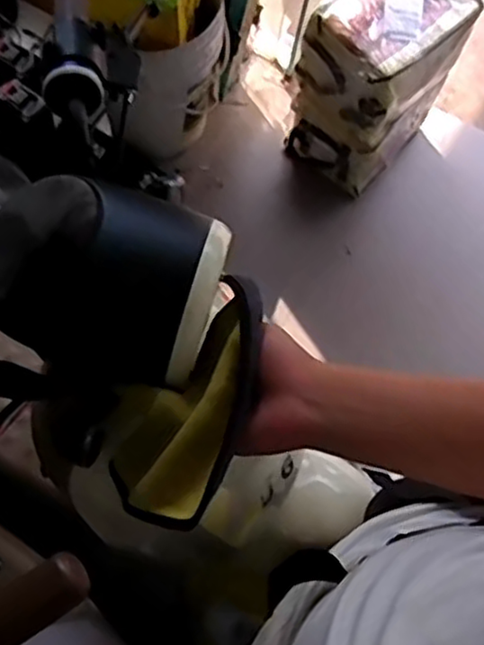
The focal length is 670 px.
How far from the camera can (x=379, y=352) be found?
183.8cm

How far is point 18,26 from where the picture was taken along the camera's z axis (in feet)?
5.795

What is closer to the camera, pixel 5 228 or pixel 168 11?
pixel 5 228

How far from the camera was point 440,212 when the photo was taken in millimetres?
1930

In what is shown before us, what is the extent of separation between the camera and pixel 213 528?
114.9cm

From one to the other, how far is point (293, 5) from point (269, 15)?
74 millimetres

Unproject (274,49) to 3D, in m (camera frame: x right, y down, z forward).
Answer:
(0.090, -0.769, 1.940)

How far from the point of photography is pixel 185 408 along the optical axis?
519 millimetres

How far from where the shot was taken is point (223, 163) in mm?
1814

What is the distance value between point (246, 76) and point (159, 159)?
1.197ft

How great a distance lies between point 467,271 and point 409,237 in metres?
0.189

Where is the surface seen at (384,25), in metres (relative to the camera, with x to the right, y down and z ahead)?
(0.288, -0.604, 1.418)

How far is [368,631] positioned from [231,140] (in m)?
1.617

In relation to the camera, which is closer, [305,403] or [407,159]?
[305,403]

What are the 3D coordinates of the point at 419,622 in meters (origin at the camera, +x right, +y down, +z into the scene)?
(0.092, 0.156, 0.350)

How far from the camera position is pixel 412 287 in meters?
1.875

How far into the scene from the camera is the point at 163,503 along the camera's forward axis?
1.673 ft

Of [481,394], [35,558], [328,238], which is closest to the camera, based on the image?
[481,394]

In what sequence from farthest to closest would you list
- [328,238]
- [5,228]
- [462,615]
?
[328,238] > [5,228] > [462,615]

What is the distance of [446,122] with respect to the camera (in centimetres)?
192.5

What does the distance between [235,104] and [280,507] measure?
1222mm

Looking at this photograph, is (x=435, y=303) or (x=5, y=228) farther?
(x=435, y=303)

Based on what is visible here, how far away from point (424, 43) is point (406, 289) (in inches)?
25.91
